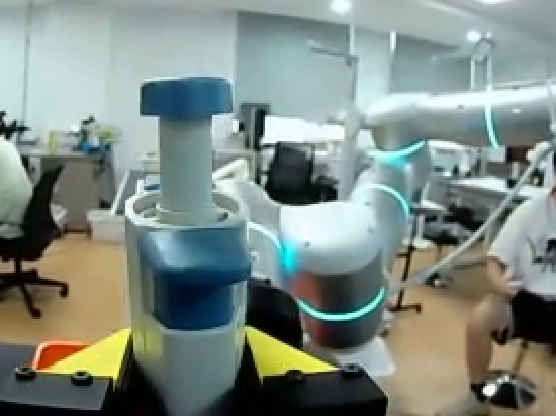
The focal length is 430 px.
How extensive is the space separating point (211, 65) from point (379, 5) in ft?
7.330

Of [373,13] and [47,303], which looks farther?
[373,13]

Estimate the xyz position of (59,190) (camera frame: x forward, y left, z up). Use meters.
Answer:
(3.507, 1.948, 0.134)

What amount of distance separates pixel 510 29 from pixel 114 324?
17.735ft

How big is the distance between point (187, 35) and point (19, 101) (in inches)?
89.92

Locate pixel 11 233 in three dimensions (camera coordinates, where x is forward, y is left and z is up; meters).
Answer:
(2.038, 1.451, -0.167)

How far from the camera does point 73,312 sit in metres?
2.255

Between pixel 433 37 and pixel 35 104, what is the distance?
18.510 feet

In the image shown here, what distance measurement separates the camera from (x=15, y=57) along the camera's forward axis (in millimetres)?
4290

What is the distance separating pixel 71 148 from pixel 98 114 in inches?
52.56

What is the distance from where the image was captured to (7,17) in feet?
13.561

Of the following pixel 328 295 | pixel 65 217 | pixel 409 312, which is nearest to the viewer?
pixel 328 295

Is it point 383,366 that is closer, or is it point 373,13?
point 383,366

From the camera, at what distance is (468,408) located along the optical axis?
5.363ft

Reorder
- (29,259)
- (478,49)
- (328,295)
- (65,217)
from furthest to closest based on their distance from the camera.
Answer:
(478,49)
(65,217)
(29,259)
(328,295)

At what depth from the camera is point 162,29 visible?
4.865m

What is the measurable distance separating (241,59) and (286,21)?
2.751 feet

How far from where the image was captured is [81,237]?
11.622 feet

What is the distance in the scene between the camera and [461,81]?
20.882 feet

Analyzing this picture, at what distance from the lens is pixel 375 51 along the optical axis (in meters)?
5.879

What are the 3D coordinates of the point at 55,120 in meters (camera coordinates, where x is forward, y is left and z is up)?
(4.603, 2.657, 1.052)

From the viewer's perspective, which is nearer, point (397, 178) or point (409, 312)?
point (397, 178)

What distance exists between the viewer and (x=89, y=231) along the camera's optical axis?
3.655 m
